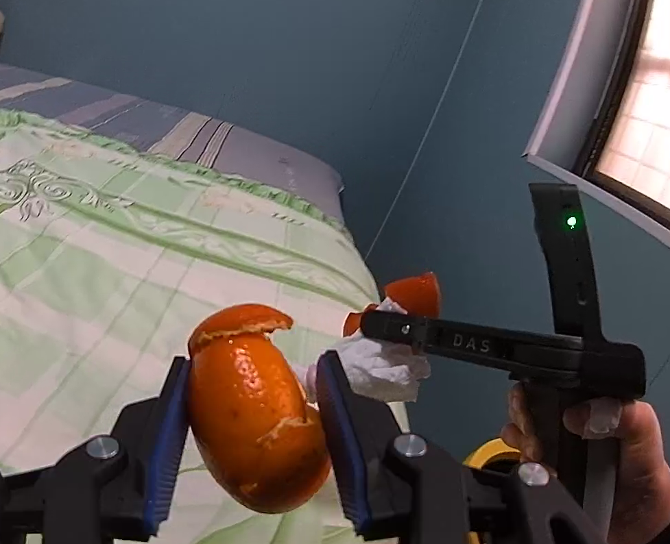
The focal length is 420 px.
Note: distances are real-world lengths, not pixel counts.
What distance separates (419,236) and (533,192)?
1360mm

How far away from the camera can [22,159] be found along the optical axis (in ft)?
1.987

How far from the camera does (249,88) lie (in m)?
1.642

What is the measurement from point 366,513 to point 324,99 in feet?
5.897

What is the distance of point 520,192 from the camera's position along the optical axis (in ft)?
3.344

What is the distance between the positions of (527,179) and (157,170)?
893 millimetres

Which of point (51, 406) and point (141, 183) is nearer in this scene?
point (51, 406)

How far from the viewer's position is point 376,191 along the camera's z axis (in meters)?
1.895

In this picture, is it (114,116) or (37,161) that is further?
(114,116)

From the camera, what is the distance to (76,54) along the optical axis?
4.791 ft

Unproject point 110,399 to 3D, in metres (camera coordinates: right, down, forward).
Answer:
(-0.195, 0.117, 0.324)

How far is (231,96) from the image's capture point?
165.0 centimetres

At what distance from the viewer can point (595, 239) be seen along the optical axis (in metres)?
0.714

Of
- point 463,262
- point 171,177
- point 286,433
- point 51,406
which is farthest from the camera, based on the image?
point 463,262

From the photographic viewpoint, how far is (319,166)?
1.635 meters

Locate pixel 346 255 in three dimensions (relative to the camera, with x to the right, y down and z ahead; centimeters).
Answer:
(2.2, -3.2, 80.1)

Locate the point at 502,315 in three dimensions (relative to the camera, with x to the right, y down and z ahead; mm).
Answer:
(400, 102, 943)

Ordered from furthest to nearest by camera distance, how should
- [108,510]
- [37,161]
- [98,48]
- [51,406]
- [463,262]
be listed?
[98,48] → [463,262] → [37,161] → [51,406] → [108,510]

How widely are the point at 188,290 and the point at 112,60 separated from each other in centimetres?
158.2

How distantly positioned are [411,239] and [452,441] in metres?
0.869

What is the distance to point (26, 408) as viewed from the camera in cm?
26.3

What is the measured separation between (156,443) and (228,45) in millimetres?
1812

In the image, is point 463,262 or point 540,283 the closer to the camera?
point 540,283
